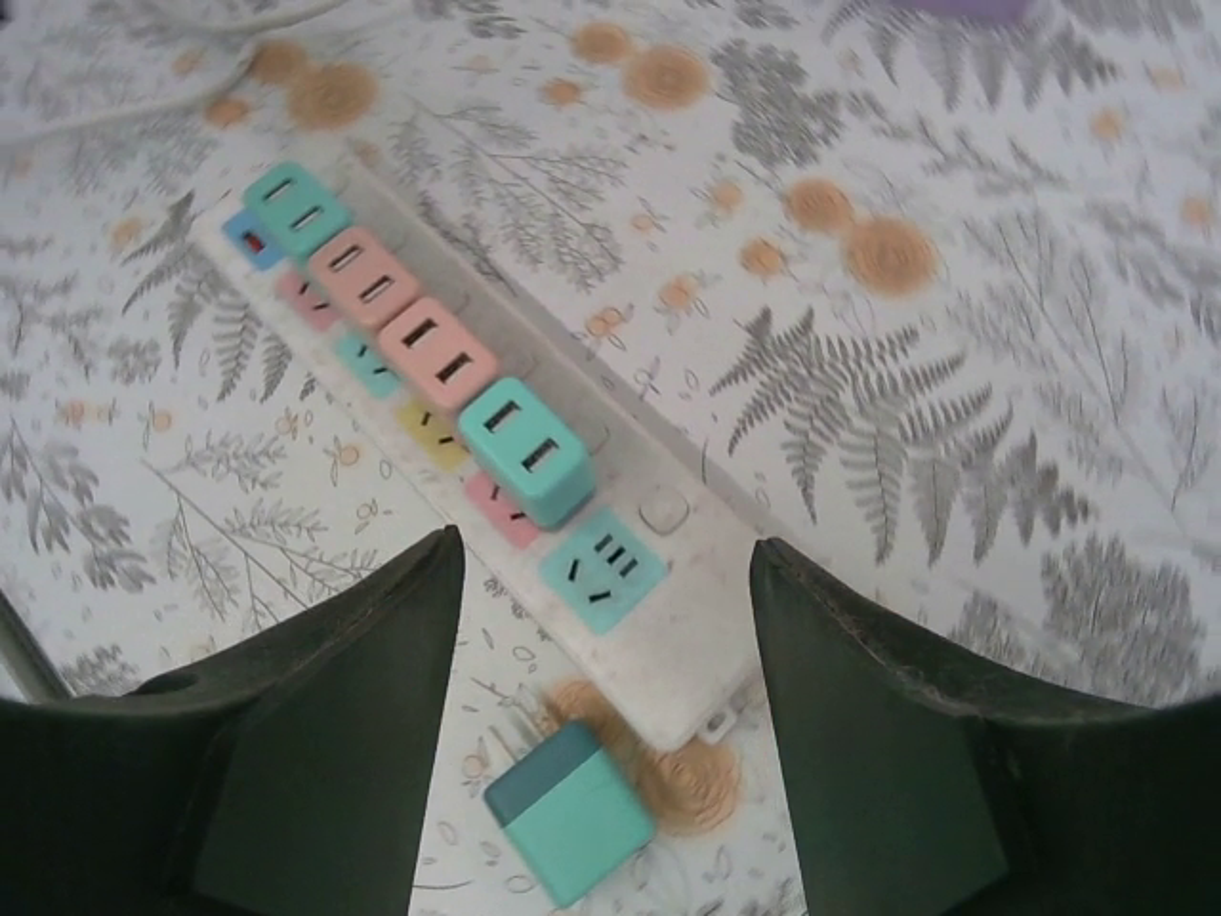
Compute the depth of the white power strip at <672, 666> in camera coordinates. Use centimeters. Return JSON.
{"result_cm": 25.3}
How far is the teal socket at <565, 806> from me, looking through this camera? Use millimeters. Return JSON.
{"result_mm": 244}
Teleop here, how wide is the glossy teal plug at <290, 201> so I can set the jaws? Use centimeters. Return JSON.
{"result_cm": 2.6}
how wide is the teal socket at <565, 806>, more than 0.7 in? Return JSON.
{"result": true}
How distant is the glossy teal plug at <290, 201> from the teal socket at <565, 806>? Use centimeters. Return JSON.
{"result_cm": 23.3}
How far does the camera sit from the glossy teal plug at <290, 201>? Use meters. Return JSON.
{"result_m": 0.272}
